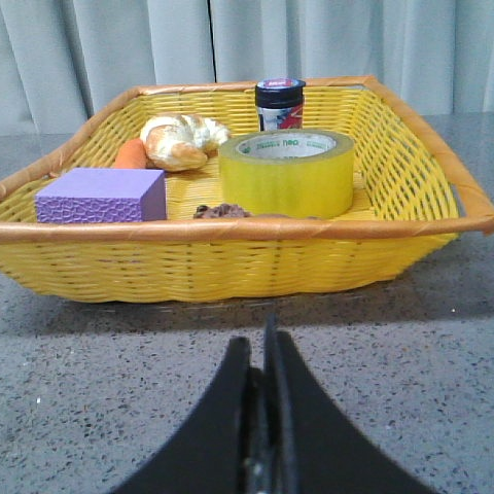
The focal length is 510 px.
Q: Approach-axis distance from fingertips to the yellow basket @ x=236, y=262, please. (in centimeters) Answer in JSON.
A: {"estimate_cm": 14.5}
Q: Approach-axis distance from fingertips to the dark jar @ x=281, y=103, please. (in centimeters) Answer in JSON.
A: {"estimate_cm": 39.4}
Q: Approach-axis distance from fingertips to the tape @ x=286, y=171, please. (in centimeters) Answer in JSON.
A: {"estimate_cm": 26.1}
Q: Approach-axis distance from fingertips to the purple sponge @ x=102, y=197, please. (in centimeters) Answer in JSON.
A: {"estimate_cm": 17.1}
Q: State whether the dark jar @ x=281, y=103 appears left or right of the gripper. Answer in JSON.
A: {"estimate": "right"}
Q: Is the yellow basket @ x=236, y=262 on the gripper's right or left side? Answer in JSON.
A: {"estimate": "left"}
